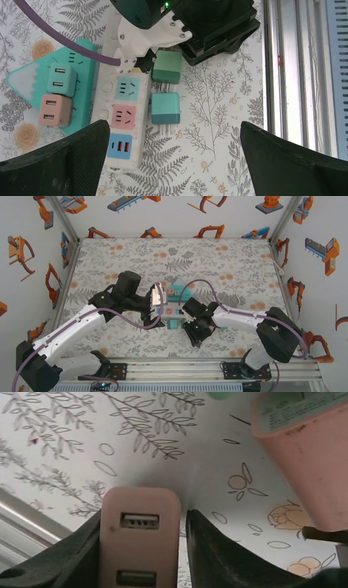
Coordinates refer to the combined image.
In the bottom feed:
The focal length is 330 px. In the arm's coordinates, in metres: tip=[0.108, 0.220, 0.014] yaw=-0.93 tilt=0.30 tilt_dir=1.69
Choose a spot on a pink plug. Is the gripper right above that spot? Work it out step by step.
Pink plug: pixel (138, 562)
Spot straight below the gripper: (153, 505)
Offset right in the picture ≈ 0.006 m, ignoring height (the point only appears left of the landing spot because of the viewpoint)
Offset up in the picture ≈ 0.018 m, ignoring height (the point only appears below the landing spot because of the viewpoint)
Picture right, in the arm's axes = (cos(yaw), sin(yaw)) = (cos(-0.93), sin(-0.93)) = (0.598, -0.802)
Picture up, in the arm's axes = (-sin(yaw), cos(yaw)) = (0.802, 0.598)
Move = offset right × picture right + offset up × picture up = 0.006 × (0.598, -0.802) + 0.018 × (0.802, 0.598) = (0.018, 0.006) m
Goal = tip + move = (0.108, 0.220) + (0.018, 0.006) = (0.126, 0.226) m
Distance to move = √(0.018² + 0.006²) = 0.019 m
Lined up (within 0.02 m)? 0.019 < 0.02, so yes
